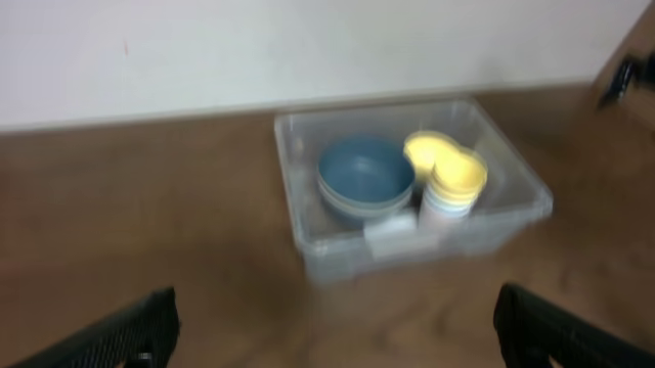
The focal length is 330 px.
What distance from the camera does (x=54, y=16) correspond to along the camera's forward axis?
581mm

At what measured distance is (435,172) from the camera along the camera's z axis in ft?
1.601

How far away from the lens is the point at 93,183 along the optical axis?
2.091 ft

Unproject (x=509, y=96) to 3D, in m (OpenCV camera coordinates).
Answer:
(0.493, -0.243, 0.907)

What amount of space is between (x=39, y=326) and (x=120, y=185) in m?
0.264

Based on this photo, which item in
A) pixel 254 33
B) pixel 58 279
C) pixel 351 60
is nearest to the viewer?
pixel 58 279

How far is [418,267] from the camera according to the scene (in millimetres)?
554

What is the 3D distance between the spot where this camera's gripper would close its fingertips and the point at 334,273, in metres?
0.440

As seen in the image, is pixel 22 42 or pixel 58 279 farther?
pixel 22 42

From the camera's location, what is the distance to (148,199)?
2.030ft

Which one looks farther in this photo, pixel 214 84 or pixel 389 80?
pixel 389 80

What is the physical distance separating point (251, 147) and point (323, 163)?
8.96 inches

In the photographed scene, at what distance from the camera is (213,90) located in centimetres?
74.9

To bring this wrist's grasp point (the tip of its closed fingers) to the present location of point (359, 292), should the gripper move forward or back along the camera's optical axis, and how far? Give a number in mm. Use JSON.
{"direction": "forward", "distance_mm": 425}

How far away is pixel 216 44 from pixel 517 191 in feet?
2.057

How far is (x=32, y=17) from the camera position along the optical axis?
0.575 m

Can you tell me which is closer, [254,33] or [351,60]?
[254,33]

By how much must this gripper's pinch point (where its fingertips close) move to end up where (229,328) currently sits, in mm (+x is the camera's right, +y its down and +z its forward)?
(-143, 173, 380)

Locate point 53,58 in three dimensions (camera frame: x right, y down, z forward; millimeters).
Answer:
(-531, -243, 632)

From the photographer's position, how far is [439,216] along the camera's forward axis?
51.9cm

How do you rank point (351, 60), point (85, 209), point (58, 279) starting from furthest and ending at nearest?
point (351, 60)
point (85, 209)
point (58, 279)

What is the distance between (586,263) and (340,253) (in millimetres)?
464

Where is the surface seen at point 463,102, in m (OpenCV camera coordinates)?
(0.258, -0.159, 0.642)

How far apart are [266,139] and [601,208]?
0.707 m

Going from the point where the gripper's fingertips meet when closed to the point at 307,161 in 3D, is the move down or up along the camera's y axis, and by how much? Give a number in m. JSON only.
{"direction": "up", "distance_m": 0.081}

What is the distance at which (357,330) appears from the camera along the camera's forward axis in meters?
0.483

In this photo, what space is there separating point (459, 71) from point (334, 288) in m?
0.646
